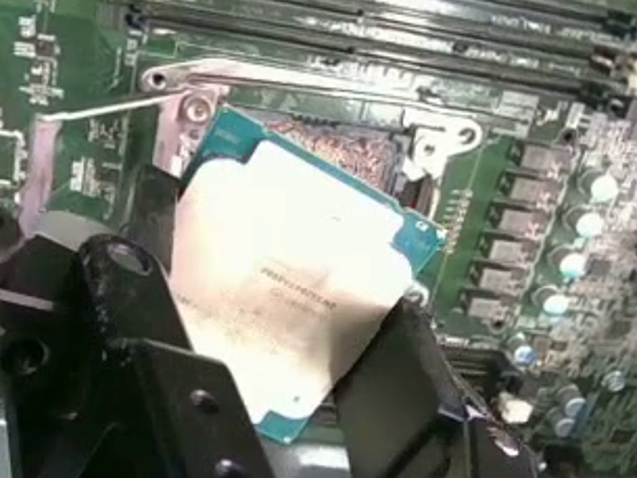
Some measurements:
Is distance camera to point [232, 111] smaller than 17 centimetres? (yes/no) yes
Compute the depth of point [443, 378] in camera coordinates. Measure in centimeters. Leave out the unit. 13.4
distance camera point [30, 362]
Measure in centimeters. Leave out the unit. 10.4
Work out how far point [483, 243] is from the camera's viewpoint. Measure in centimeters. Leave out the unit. 27.9
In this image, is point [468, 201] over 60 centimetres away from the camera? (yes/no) no
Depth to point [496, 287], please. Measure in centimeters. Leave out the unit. 28.2
